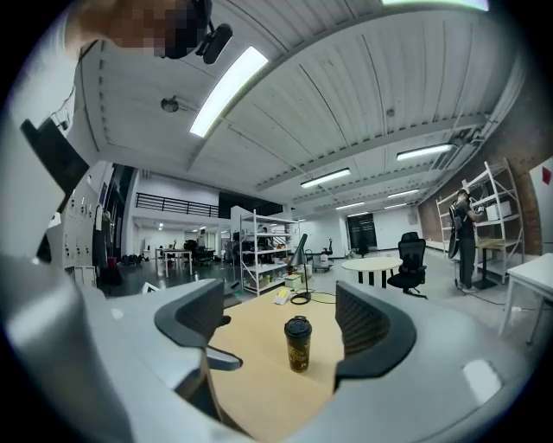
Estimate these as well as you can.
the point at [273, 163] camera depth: 253 cm.
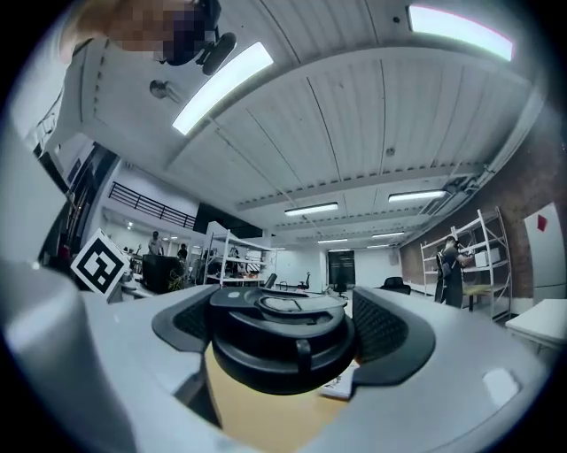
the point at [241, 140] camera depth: 148 cm.
